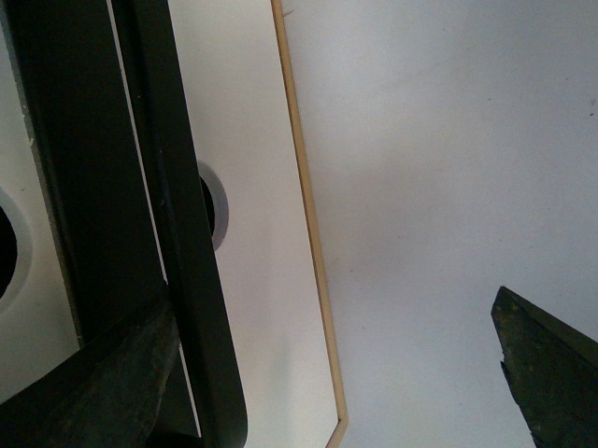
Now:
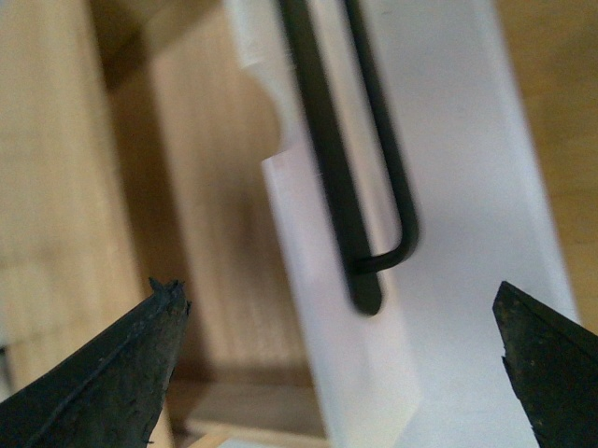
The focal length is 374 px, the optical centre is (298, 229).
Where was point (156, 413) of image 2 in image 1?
on the gripper
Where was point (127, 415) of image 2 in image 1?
on the gripper
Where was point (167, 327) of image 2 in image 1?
on the gripper
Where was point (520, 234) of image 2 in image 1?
out of view
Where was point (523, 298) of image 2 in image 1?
on the gripper
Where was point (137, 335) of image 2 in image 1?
on the gripper
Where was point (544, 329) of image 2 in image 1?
on the gripper
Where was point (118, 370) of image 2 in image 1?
on the gripper
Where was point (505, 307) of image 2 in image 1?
on the gripper
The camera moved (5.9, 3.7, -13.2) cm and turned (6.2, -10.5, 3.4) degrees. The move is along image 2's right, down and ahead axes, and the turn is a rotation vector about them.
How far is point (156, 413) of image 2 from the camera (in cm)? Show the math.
In image 1: it moves with the camera, so can't triangulate
Depth ≈ 8.7 cm
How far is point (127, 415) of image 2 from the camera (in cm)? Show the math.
In image 1: it moves with the camera, so can't triangulate
Depth ≈ 7.6 cm
